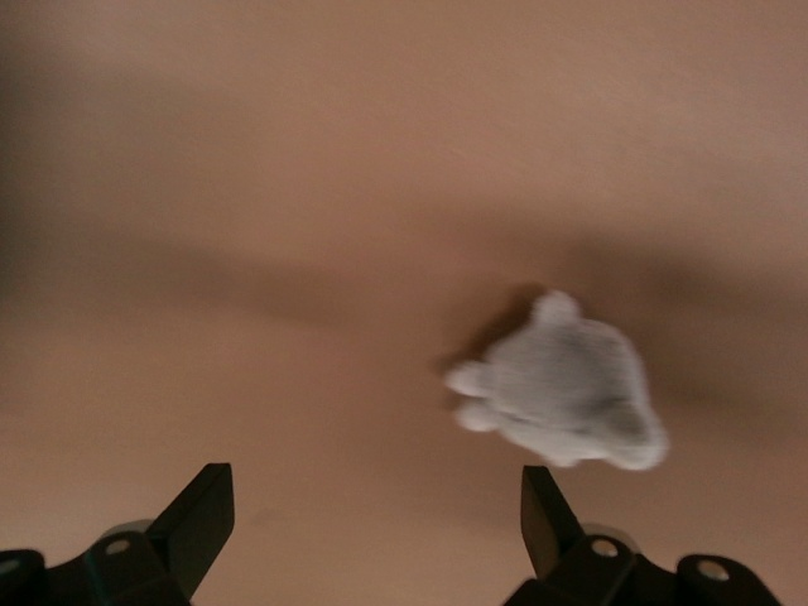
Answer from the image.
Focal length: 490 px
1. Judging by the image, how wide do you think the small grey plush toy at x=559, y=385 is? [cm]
That'd be about 8.8 centimeters.
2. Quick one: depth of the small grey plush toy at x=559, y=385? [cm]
Looks like 28.7 centimeters.
